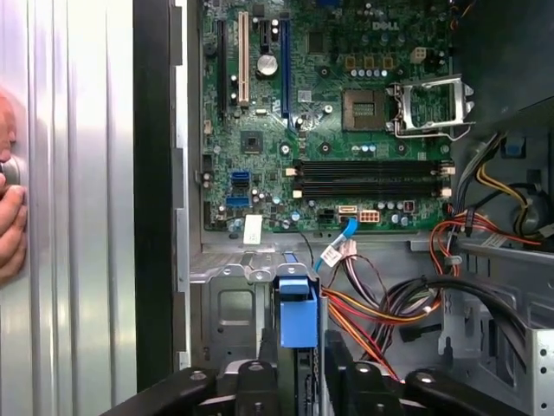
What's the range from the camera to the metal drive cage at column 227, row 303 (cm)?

I'd say 34.6 cm.

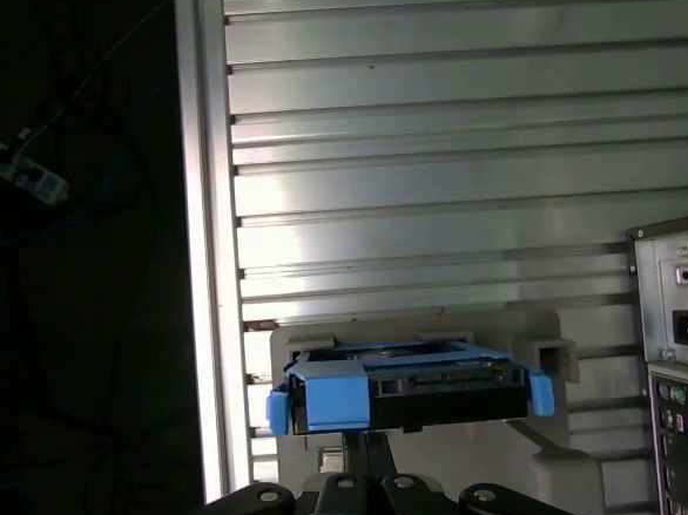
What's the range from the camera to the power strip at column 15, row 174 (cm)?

I'd say 115.0 cm.

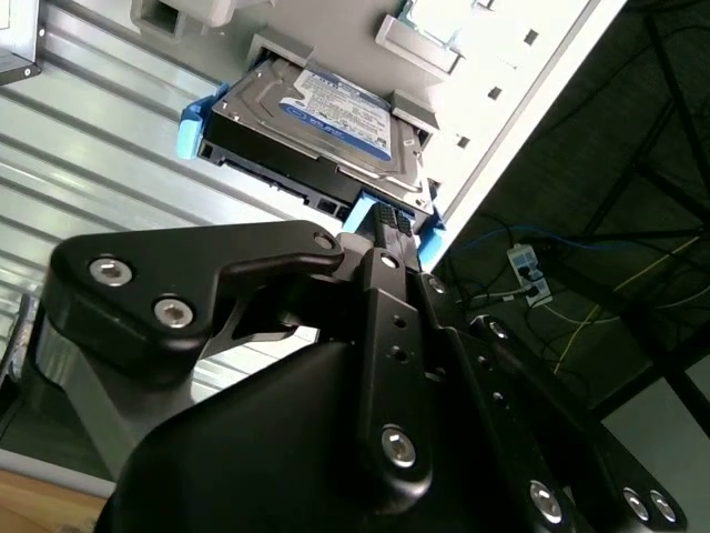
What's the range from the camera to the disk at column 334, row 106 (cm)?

I'd say 23.8 cm.

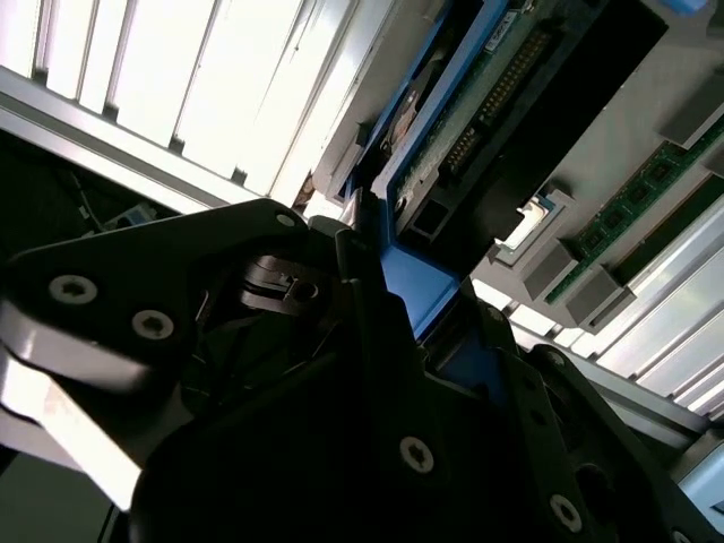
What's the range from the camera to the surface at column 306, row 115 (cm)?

I'd say 25.1 cm.

